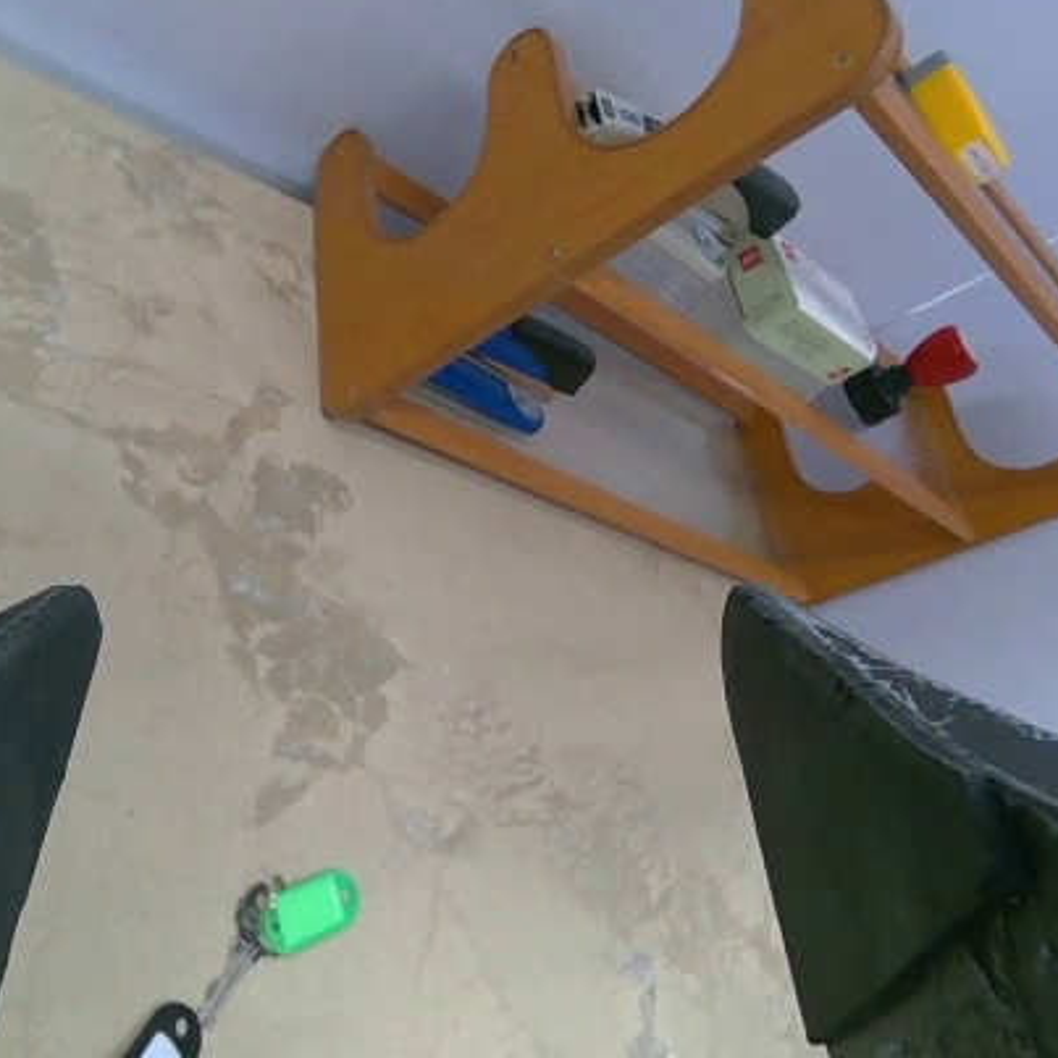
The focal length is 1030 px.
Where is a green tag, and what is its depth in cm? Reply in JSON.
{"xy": [318, 907], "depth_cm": 39.3}
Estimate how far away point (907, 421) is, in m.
0.75
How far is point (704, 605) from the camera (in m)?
0.73
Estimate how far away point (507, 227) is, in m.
0.46
